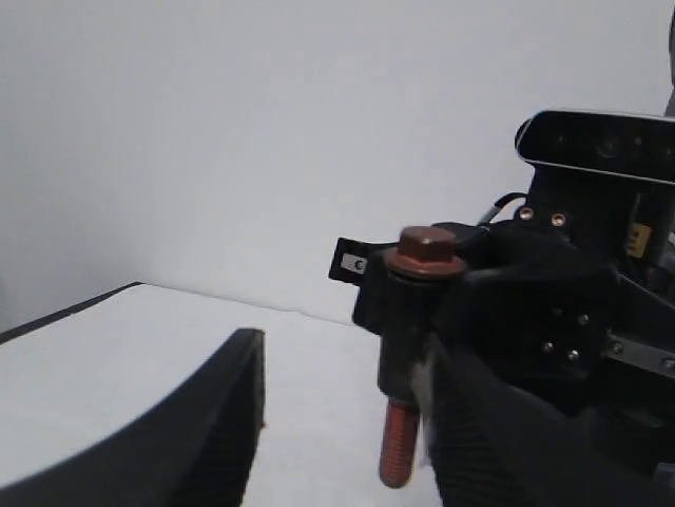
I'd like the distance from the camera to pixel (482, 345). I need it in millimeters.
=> 140
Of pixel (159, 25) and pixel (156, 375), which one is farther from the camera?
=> pixel (159, 25)
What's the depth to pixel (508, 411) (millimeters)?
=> 84
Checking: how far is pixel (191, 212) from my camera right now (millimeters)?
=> 857
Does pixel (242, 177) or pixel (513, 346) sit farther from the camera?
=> pixel (242, 177)
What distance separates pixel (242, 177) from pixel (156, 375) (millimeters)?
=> 327
